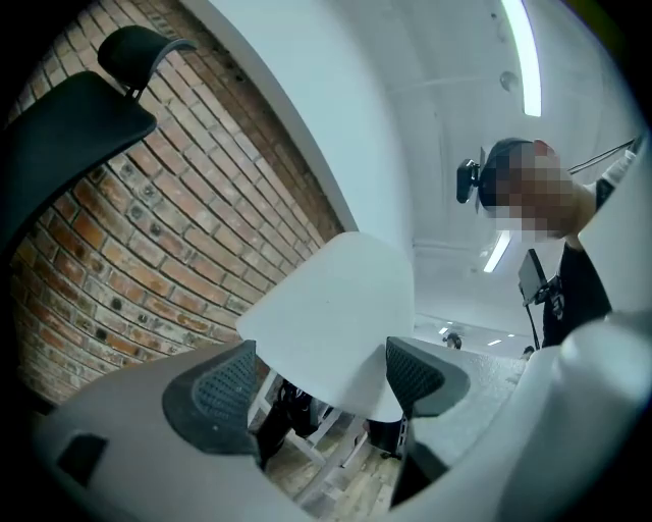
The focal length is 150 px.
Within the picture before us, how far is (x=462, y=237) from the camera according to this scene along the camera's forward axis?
2.275 m

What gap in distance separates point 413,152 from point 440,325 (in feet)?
13.635

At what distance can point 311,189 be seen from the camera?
0.729m

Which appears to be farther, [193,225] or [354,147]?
[354,147]

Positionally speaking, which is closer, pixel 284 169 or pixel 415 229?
pixel 284 169

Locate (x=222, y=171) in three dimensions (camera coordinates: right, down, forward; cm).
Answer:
(-33.8, -30.2, 41.2)

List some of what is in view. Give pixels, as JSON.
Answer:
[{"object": "shade", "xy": [336, 306]}]

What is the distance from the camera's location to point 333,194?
0.726 m

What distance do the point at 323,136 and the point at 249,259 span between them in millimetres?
584

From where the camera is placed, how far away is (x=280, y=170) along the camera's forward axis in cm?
58.1

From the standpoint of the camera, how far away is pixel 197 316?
1.337ft

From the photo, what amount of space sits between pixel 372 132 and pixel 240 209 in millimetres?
1051

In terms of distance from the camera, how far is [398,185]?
1.487 m

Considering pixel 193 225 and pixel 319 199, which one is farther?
pixel 319 199

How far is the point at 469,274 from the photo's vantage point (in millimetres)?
2660

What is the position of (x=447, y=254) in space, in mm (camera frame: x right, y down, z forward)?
(2328, -165, 2476)

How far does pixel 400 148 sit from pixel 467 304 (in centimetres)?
368.0

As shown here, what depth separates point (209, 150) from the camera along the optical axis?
359mm
